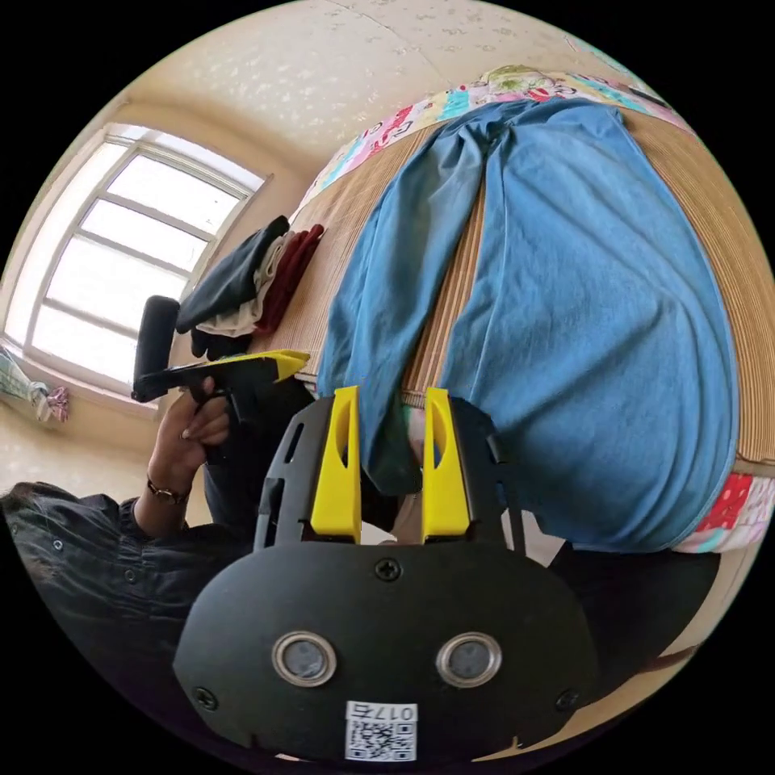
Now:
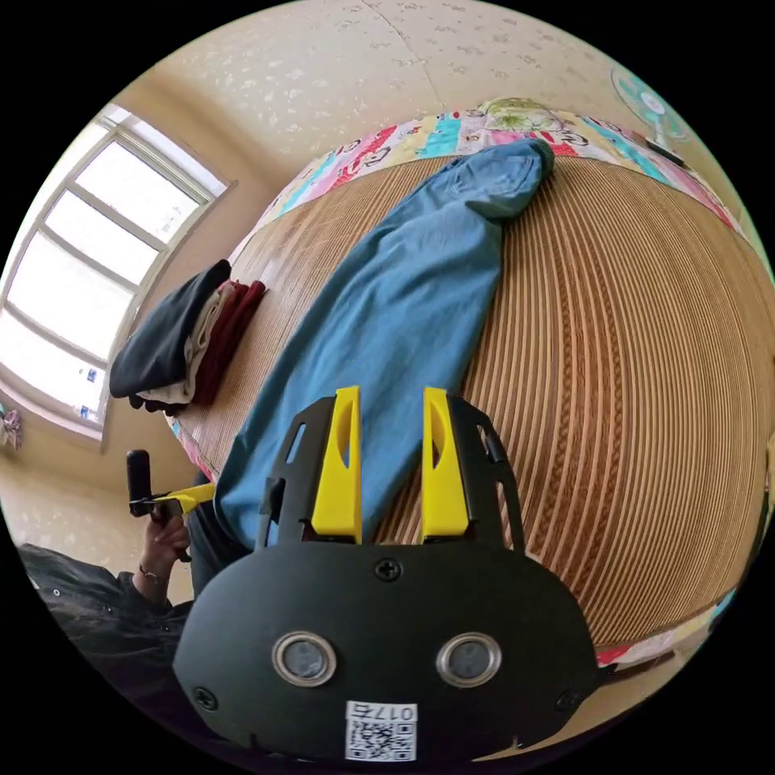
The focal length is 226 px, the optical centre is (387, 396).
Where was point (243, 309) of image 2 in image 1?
[306, 246]
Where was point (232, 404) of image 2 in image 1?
[299, 314]
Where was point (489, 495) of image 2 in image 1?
on the gripper
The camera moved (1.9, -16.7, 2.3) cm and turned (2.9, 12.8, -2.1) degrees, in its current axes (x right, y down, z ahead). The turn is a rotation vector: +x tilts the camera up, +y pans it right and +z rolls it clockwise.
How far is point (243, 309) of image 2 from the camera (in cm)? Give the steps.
Same point in image 1: (306, 246)
Lens distortion: too large to triangulate
Depth by eye ~ 40.7 cm
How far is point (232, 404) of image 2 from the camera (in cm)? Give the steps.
Same point in image 1: (299, 314)
Lens distortion: too large to triangulate
Depth by eye ~ 35.3 cm
